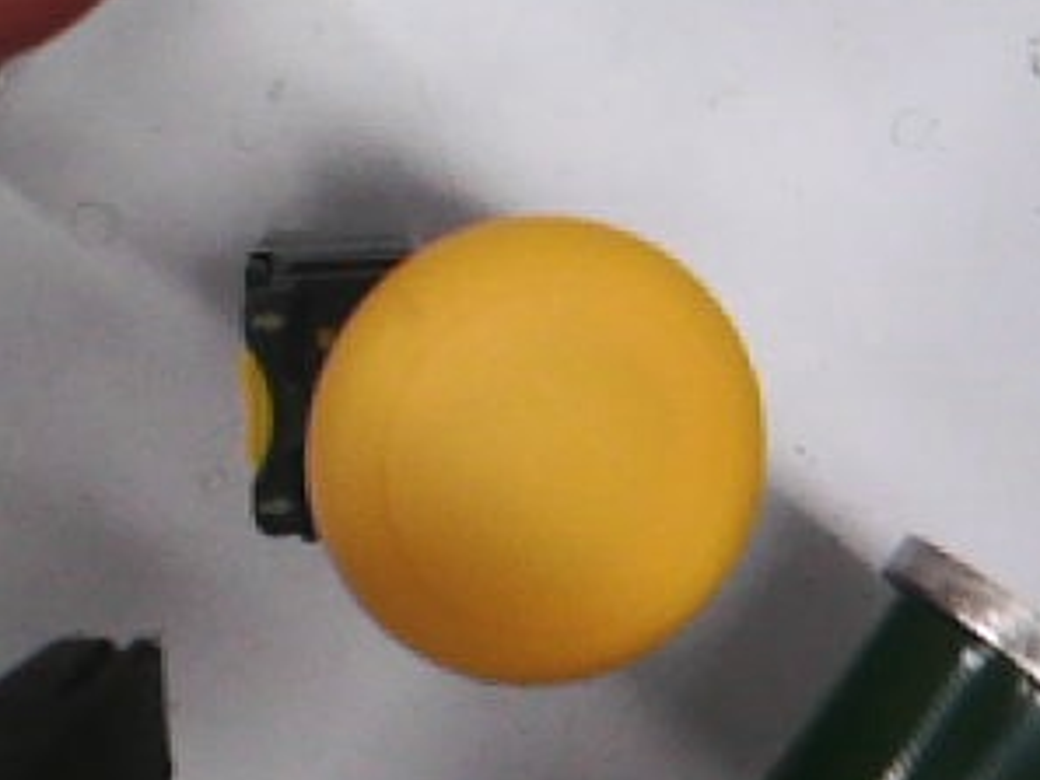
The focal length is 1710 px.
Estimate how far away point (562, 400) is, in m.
0.14
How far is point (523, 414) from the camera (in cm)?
14.0
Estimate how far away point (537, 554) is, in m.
0.14
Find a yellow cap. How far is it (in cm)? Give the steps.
Location: (537, 435)
Endpoints: (537, 218), (537, 680)
Apparent size = 680 − 218 = 462 px
Real size ≈ 3.8 cm
Depth = focal length × real size / apparent size = 1710 × 3.8 / 462 = 14.1 cm
